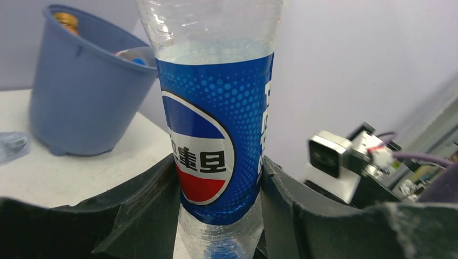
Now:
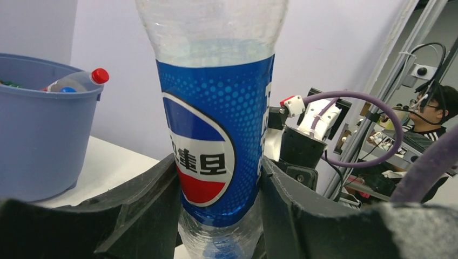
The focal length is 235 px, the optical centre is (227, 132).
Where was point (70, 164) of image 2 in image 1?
[116, 130]
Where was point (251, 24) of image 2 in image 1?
moved
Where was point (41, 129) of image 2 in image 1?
[105, 92]
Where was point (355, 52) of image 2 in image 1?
[411, 96]
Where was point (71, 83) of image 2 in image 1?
[138, 56]
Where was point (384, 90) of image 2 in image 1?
[433, 142]
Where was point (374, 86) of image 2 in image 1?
[420, 134]
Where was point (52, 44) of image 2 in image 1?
[123, 13]
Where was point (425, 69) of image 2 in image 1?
out of view
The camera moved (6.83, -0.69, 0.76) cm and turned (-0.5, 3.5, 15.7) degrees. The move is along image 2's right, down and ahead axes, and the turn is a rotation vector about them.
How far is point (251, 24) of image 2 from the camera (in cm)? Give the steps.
In image 1: it moved, so can't triangulate
Depth ~ 7.7 cm
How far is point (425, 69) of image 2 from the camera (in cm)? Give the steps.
In image 1: out of view, so can't triangulate
Depth ~ 65.6 cm
